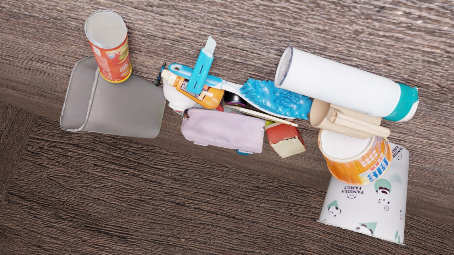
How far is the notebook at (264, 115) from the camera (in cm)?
83.4
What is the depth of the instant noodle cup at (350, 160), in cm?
73.6
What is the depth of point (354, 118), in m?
0.551
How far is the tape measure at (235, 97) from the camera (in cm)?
76.4
